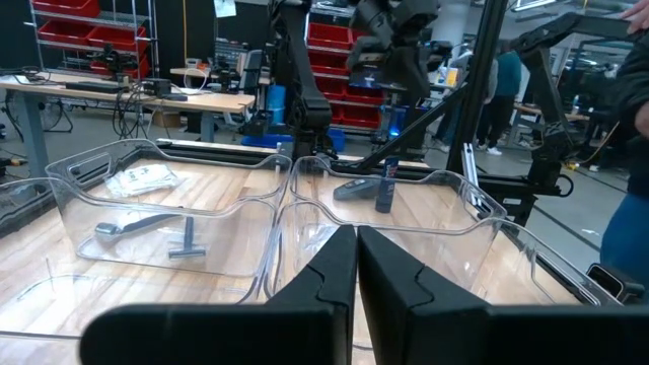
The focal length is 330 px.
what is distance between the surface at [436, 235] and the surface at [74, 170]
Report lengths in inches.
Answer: 22
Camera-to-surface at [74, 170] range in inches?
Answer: 21
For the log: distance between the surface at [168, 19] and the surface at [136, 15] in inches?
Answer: 13
